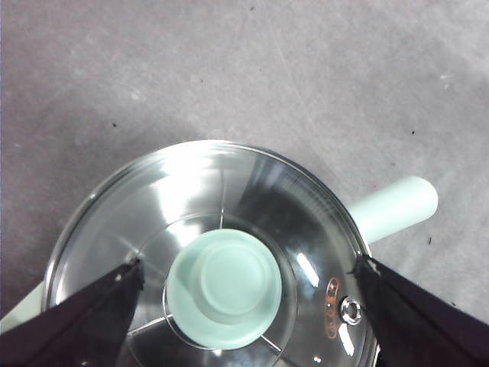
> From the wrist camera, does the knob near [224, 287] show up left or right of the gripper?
Left.
